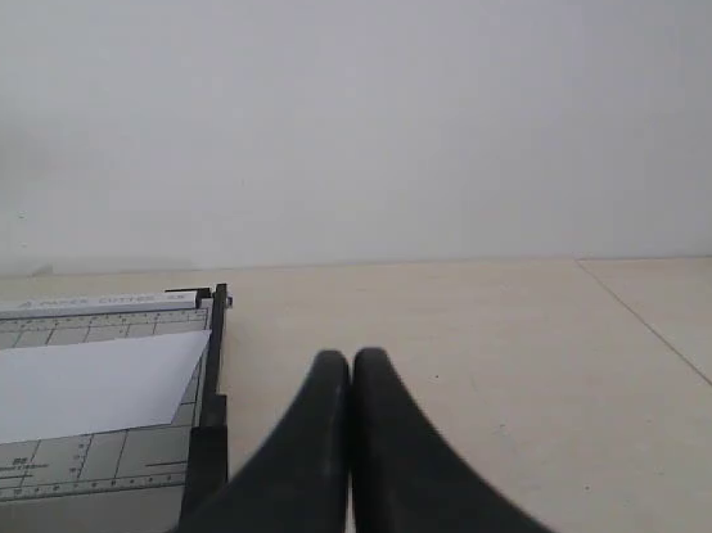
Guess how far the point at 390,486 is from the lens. 7.5 cm
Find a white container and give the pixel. not found
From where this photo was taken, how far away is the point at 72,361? 47.0 cm
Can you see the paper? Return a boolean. true
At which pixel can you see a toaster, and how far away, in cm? not in view
